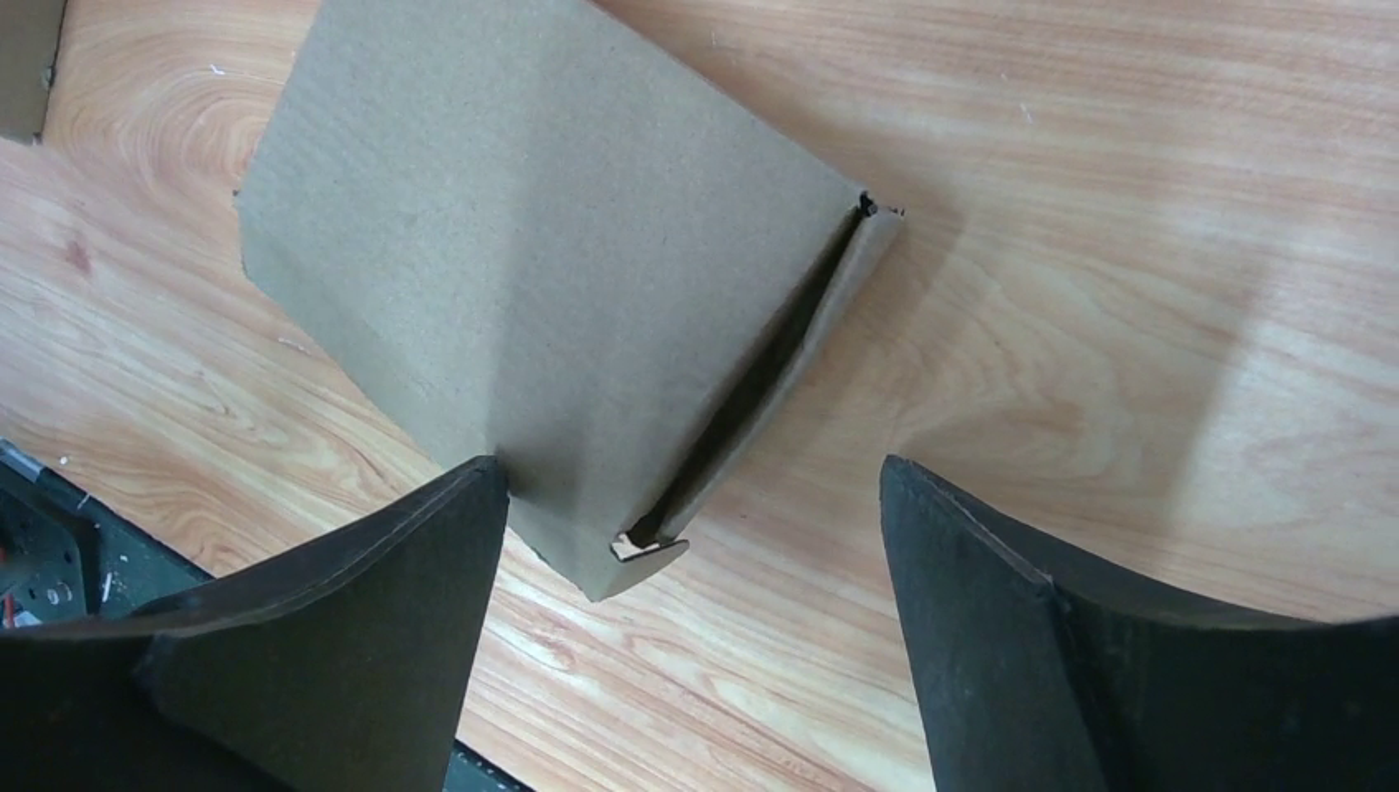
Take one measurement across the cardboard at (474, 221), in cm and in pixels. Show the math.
Actual span: about 12.9 cm
Opposite edges: (284, 91), (766, 420)
Apparent span = sqrt((766 - 284)^2 + (420 - 91)^2) = 584 px
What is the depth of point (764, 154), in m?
0.120
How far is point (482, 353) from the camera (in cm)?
14.4
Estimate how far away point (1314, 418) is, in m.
0.117
